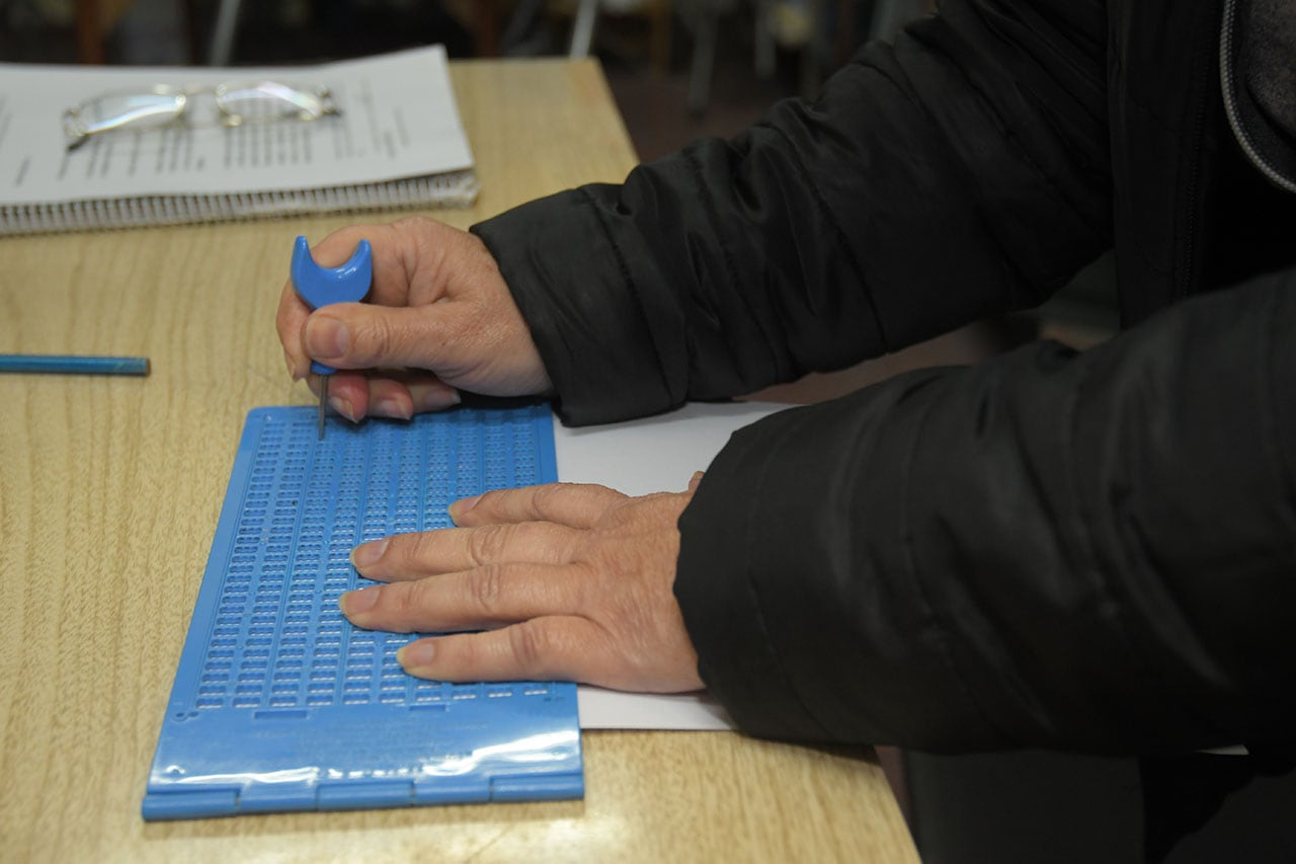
camera-to-eyeglasses at <178, 106> minus camera-to-spot at pixel <878, 455>? Report lengths in m. Roughly is fine.
0.34
Give the 3D distance separating the spot at pixel <344, 292> and the eyeglasses at <178, 106>. Report lengths in m. Roughly is fine.
0.26
Where along the depth axis is the spot at pixel <890, 653>, counting from the camera? Report lengths in m. Roughly is fine.
0.52
